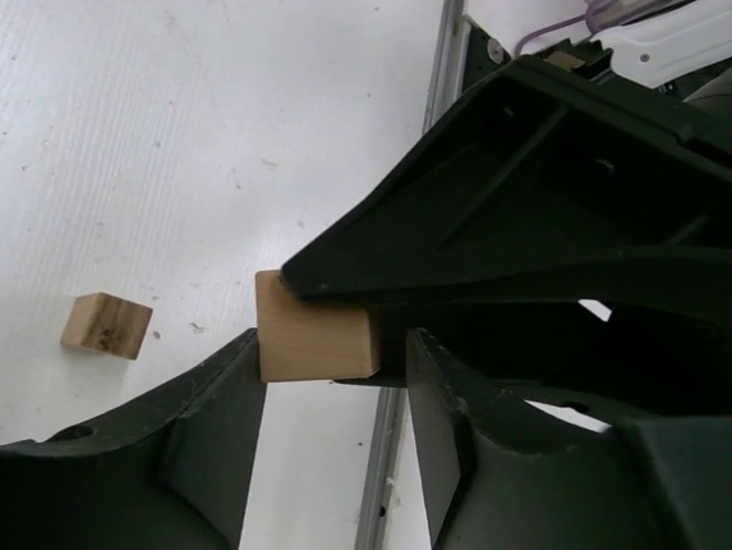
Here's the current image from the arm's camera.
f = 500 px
The surface at (183, 335) and the surface at (432, 188) are 26.4 cm apart.
Along the camera's viewing axis, the surface at (503, 275) is 10.7 cm out.
The picture puts the surface at (183, 335) at a depth of 34.1 cm.
The distance from the camera to the surface at (432, 188) comes out to 13.0 cm.
Ranking the surface at (147, 441) and the surface at (676, 534) by depth, the farther comes out as the surface at (147, 441).
Measured in 3D, the distance from the surface at (22, 37) to the surface at (676, 534) is 37.7 cm.
The estimated distance from the surface at (147, 441) to the surface at (101, 241) is 28.4 cm.
